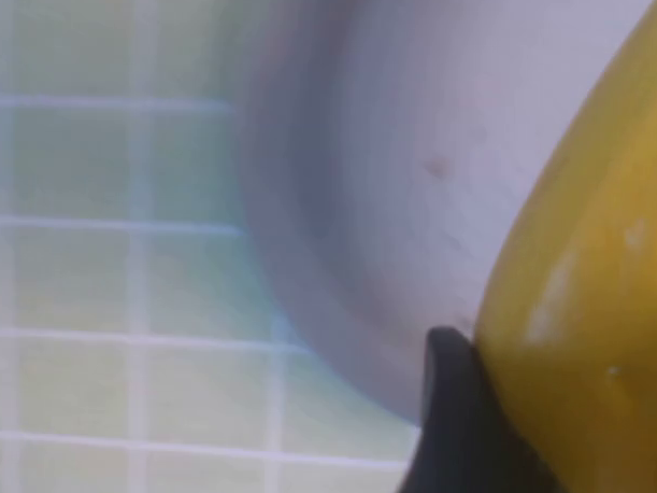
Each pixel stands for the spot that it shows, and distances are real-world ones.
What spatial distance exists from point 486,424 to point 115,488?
0.182m

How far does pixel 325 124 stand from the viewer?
0.635 feet

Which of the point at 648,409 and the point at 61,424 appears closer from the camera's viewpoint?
the point at 648,409

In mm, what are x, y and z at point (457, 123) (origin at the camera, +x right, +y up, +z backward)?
(37, 35, -189)

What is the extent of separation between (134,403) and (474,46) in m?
0.155

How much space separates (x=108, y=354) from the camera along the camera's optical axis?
216 mm

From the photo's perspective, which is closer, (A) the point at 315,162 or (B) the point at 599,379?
(B) the point at 599,379

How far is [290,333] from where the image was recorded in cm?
20.6

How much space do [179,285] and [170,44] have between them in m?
0.073

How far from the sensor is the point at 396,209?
0.195 m

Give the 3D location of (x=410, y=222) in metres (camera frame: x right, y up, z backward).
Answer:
(0.025, 0.007, -0.196)

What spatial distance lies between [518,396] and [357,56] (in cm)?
12.3

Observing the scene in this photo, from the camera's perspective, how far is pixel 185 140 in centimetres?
19.9

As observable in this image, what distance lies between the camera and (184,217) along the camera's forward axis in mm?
203

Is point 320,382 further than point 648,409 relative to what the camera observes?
Yes

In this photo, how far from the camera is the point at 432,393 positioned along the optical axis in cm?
9.2

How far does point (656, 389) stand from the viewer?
9.4 centimetres

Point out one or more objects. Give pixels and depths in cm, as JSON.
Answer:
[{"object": "banana", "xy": [587, 297], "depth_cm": 9.3}, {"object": "plate", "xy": [415, 179], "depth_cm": 19.3}]
